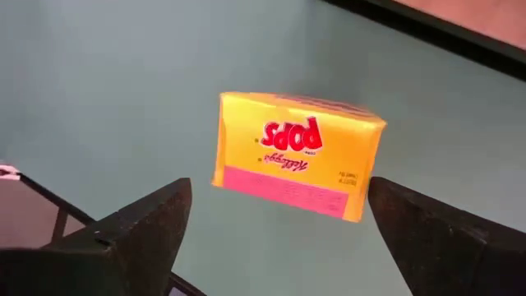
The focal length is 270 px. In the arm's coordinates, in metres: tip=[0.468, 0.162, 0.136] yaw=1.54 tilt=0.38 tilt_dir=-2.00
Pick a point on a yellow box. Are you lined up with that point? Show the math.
Yellow box: at (298, 142)
Spot straight below the gripper: (290, 189)
Gap right in the image: about 0.002 m
Gap up in the image: about 0.021 m
Image right, in the arm's axes = (cos(yaw), sin(yaw)) = (cos(1.54), sin(1.54)) = (0.031, 1.000)
Image up, in the arm's axes = (-sin(yaw), cos(yaw)) = (-1.000, 0.031)
Move = gap right * image right + gap up * image up = 0.002 * (0.031, 1.000) + 0.021 * (-1.000, 0.031) = (-0.021, 0.003) m
Target = tip + move = (0.468, 0.162) + (-0.021, 0.003) = (0.447, 0.165) m
Distance to move = sqrt((-0.021)^2 + 0.003^2) = 0.021 m
Lined up (within 0.02 m)? 0.021 >= 0.02, so no
